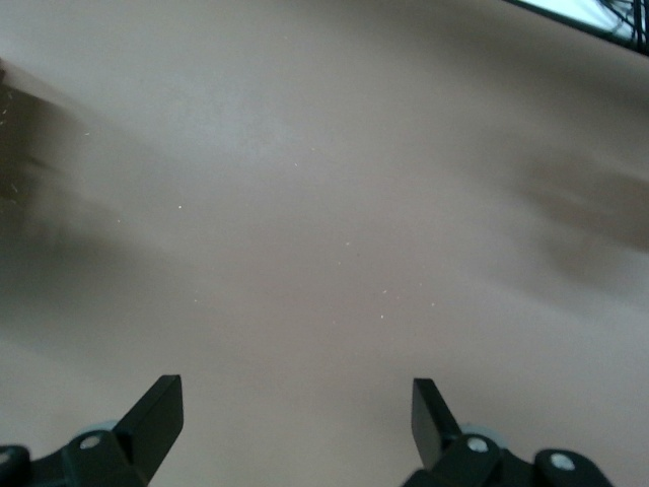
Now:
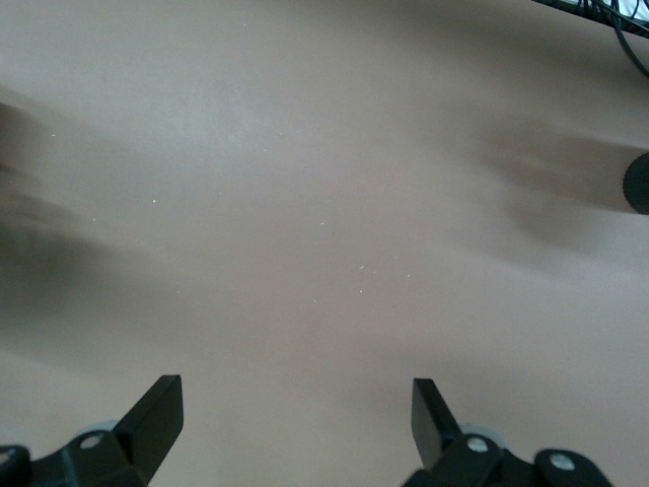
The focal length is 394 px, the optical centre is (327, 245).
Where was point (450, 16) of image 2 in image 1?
[496, 43]
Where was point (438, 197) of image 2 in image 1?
[469, 225]
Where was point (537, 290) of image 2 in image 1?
[567, 331]
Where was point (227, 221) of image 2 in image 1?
[251, 233]
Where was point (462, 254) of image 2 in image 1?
[491, 286]
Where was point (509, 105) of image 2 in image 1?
[551, 136]
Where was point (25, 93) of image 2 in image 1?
[65, 91]
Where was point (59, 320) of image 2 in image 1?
[74, 318]
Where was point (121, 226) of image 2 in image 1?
[144, 229]
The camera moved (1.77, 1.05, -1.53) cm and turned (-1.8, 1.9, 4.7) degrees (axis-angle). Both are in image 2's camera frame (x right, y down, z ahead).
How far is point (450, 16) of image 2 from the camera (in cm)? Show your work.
Match in image 1: (496, 43)
Lens distortion: small
With the camera's turn undone = (496, 43) rotated by (1.8, -1.9, -4.7) degrees = (466, 17)
Shift in x = 466 - 450 = 16 px
Pixels from centre = 466 - 327 = 139 px
Depth = (focal length * move right - pixels from centre * move ahead) / shift = (394 * 1.77 - 139 * (-1.53)) / 16 = (697.38 - (-212.67)) / 16 = 910.05 / 16 = 56.9 cm
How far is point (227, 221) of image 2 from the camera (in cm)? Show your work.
Match in image 1: (251, 233)
Lens distortion: small
With the camera's turn undone = (251, 233) rotated by (1.8, -1.9, -4.7) degrees = (236, 227)
Shift in x = 236 - 227 = 9 px, too small to triangulate
Depth by eye: about 60.8 cm
